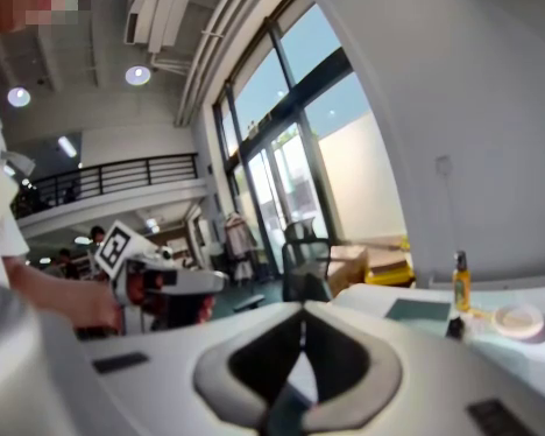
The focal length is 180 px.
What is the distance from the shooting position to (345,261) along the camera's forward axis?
139.4cm

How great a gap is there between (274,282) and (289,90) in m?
3.266

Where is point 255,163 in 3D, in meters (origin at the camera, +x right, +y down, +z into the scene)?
(-0.333, -1.029, 3.294)

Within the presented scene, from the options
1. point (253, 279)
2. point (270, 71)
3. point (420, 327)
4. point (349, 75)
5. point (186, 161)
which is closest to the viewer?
point (420, 327)

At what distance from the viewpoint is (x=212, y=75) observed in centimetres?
357.4

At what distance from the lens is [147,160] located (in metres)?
4.663

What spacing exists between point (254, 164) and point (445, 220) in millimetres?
3100

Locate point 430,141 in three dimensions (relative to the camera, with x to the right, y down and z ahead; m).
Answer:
(1.038, -0.528, 0.843)

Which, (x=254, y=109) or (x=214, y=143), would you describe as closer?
(x=254, y=109)

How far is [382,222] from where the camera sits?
1.556m

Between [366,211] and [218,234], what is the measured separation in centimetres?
404.3

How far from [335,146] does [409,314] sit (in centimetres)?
187.7

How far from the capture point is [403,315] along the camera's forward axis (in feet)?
1.140

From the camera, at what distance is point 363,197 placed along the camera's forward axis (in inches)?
66.24

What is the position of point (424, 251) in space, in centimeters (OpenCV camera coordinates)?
(112.0, 25.1, 100.5)

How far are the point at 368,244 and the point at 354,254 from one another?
0.390 meters

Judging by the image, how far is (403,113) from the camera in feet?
3.089

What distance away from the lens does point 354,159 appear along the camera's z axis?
5.486ft

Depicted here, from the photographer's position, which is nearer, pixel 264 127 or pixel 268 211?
pixel 264 127

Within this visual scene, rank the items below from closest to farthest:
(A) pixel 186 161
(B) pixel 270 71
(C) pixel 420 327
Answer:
(C) pixel 420 327 → (B) pixel 270 71 → (A) pixel 186 161

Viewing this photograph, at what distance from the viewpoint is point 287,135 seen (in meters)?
2.441

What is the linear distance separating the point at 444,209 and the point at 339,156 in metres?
1.228

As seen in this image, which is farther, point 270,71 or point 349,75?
point 270,71
